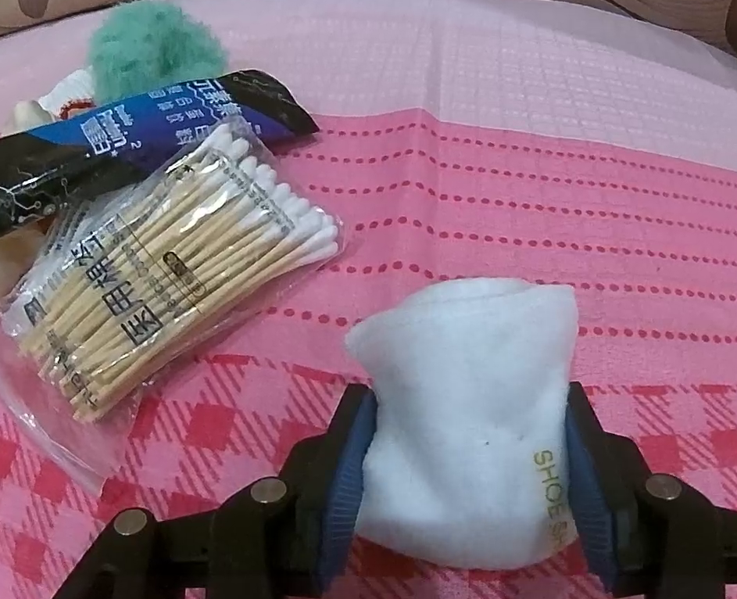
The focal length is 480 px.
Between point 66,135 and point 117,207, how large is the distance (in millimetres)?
39

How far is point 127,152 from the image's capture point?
14.9cm

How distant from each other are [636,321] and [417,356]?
0.272 ft

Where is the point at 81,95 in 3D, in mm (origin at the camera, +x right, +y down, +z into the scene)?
(-140, -90, 183)

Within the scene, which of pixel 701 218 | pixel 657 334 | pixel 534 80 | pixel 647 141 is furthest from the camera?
pixel 534 80

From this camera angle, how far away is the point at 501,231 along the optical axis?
0.547 feet

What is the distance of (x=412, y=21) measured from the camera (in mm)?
281

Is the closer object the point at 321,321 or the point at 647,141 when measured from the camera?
the point at 321,321

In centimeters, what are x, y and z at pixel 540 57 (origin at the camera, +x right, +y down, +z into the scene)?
(10.1, -15.0, 25.6)

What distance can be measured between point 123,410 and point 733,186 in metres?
0.27

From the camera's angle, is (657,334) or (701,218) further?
(701,218)

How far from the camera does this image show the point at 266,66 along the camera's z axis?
247 millimetres

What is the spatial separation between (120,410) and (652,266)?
184 mm

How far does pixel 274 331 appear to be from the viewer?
5.65 inches

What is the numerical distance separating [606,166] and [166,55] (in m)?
0.21

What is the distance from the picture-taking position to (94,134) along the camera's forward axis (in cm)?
14.7

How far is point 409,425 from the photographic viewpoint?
10.6cm

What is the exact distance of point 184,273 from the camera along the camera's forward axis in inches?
5.31

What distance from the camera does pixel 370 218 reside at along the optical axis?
171 millimetres

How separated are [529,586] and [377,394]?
0.197 ft

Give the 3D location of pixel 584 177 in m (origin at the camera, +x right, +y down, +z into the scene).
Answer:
(0.091, -0.052, 0.186)

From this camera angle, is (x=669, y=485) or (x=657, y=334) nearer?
(x=669, y=485)

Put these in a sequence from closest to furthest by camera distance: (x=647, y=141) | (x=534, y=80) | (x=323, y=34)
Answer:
(x=647, y=141) < (x=534, y=80) < (x=323, y=34)
